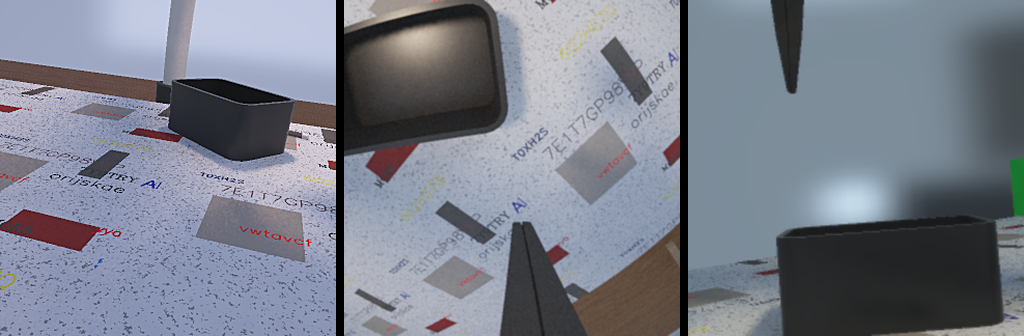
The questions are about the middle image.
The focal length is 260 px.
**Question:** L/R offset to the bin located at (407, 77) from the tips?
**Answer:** Looks like 10.6 cm to the left.

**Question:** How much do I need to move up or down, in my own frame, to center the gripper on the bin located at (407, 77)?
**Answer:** 4.1 cm up in the wrist view.

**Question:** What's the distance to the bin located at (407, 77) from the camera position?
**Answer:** It's about 28.5 cm away.

